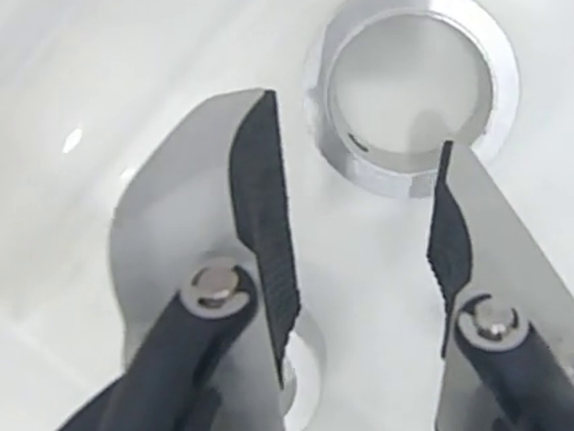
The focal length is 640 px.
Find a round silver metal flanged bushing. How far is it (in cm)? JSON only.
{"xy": [377, 169], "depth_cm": 16.5}
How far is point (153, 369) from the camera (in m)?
0.079
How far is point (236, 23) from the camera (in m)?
0.155
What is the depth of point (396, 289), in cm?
17.6
